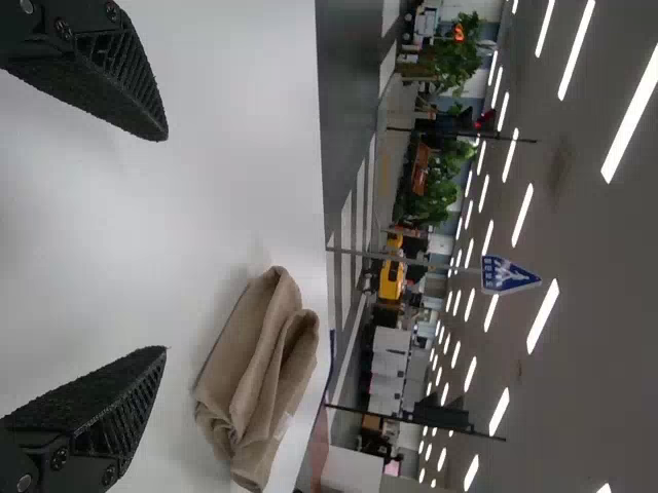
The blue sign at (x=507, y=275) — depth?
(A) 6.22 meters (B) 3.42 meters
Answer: B
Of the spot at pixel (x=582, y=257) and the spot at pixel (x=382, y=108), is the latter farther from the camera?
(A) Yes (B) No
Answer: A
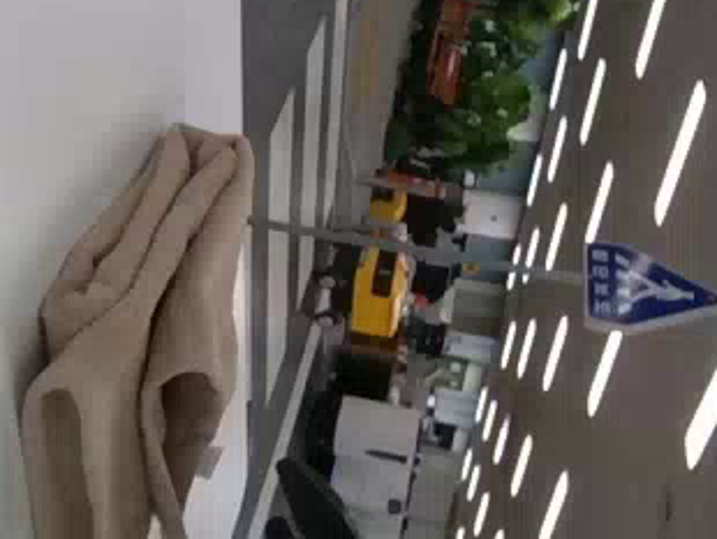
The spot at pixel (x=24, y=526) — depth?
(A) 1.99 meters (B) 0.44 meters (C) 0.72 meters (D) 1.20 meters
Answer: B
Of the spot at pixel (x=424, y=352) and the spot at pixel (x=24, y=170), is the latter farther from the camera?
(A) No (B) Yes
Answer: A
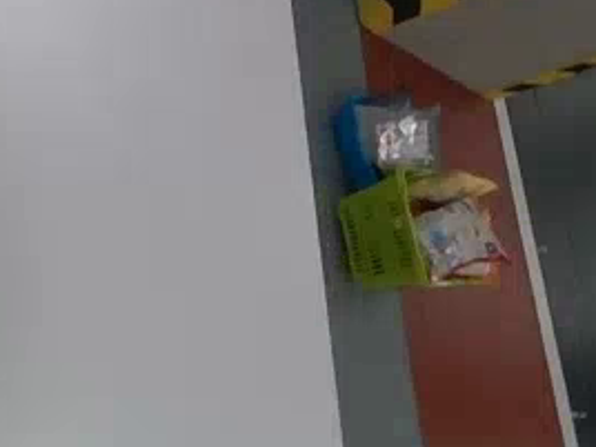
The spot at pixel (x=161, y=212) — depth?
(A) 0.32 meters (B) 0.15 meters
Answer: A
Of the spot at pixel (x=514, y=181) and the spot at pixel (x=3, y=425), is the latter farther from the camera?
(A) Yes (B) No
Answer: B
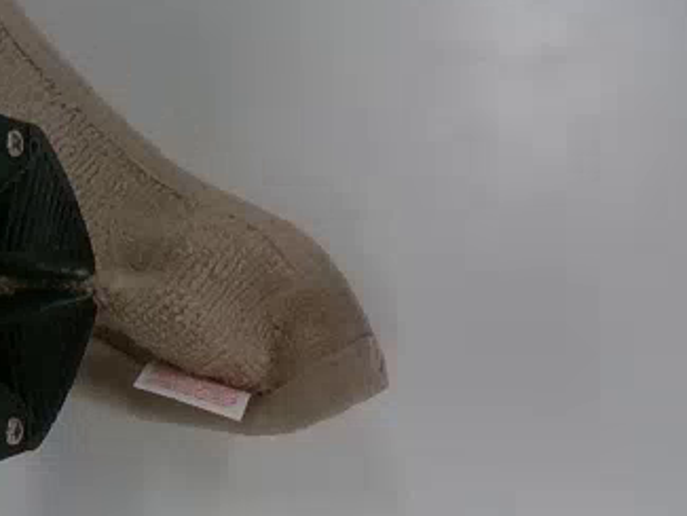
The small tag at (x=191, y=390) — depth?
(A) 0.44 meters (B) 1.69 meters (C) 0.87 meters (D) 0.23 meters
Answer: D
